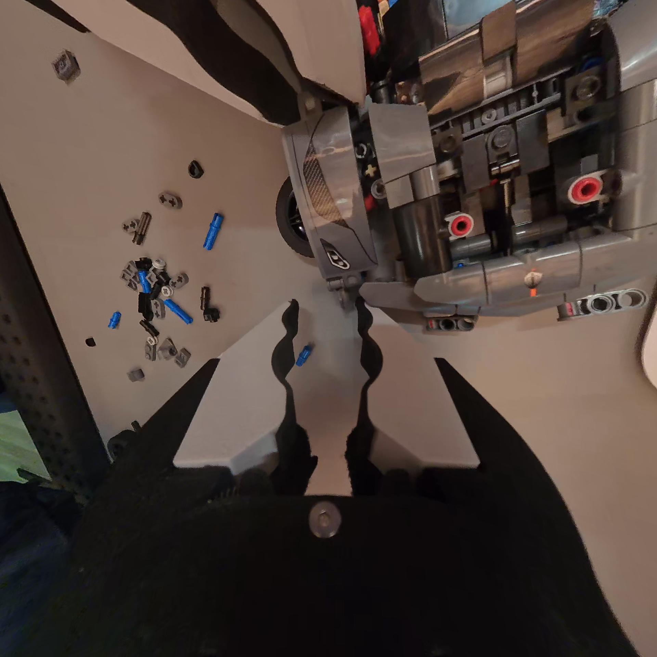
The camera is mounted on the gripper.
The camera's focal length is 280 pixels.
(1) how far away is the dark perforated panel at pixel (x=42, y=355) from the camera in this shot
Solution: Close to 26.2 cm.
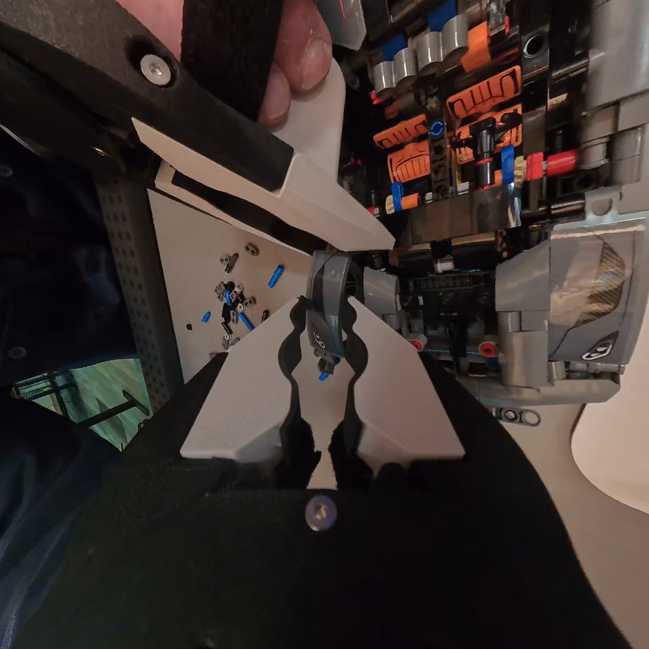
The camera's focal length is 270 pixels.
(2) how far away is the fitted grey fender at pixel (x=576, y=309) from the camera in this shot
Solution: Close to 9.6 cm.
